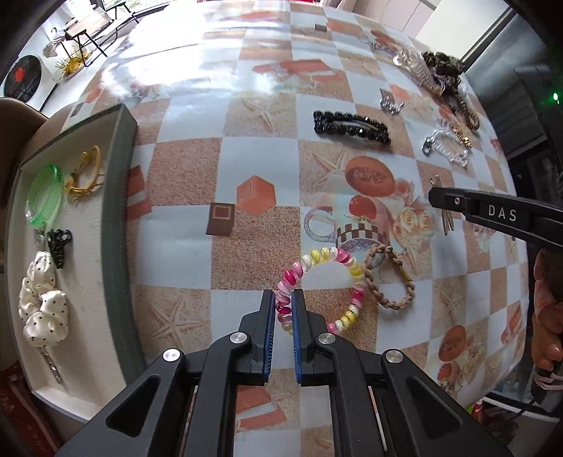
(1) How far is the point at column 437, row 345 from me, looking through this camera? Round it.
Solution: Approximately 16 cm.
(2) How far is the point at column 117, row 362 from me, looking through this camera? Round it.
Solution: Approximately 11 cm.
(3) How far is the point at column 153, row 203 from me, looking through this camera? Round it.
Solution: Approximately 16 cm.
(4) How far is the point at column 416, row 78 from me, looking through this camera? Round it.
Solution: Approximately 22 cm.
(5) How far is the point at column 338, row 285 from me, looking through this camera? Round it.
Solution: Approximately 16 cm.
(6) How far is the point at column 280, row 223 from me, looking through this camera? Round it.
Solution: Approximately 17 cm.
